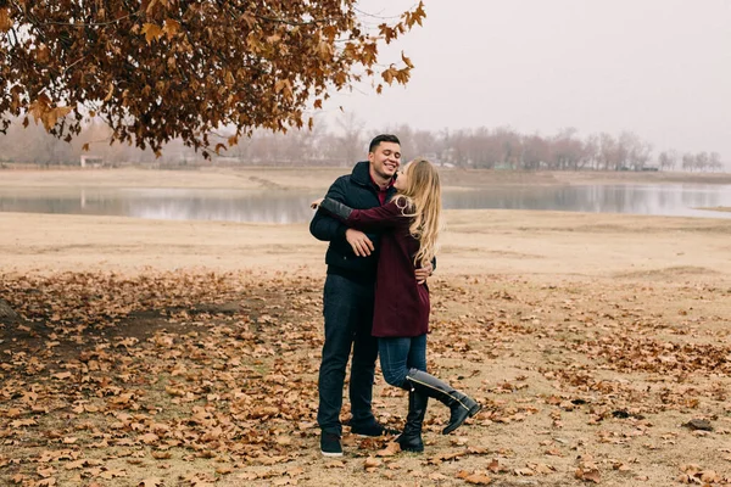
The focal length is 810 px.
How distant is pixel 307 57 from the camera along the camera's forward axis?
10734 millimetres

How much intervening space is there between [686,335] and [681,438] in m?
6.03

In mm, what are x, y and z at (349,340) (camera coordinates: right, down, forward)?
(-133, 783, 6578)

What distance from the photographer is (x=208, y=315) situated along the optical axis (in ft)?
41.5

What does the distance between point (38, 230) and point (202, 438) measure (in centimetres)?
2966

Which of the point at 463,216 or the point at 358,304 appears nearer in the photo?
the point at 358,304

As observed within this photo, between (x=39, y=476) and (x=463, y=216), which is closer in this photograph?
(x=39, y=476)

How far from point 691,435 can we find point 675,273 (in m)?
16.4

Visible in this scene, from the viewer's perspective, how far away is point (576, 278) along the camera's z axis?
71.4 feet

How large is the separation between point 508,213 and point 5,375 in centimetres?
4401

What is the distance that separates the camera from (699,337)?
41.0 feet

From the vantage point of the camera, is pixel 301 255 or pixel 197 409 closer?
pixel 197 409

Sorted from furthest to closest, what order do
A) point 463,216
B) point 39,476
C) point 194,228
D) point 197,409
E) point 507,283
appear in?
point 463,216 → point 194,228 → point 507,283 → point 197,409 → point 39,476

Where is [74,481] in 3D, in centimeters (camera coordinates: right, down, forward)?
(-212, 174, 595)

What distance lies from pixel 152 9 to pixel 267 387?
421 cm

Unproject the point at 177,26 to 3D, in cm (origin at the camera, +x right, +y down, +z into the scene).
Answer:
(-166, -191, 716)

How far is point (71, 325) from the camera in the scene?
37.7 feet

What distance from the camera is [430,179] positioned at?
6.09 metres

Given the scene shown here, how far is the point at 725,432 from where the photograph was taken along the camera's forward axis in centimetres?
735

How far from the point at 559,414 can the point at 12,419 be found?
519cm

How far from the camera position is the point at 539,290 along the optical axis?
57.5ft

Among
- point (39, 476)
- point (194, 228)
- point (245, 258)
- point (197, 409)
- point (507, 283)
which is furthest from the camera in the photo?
point (194, 228)

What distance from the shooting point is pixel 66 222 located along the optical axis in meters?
40.0
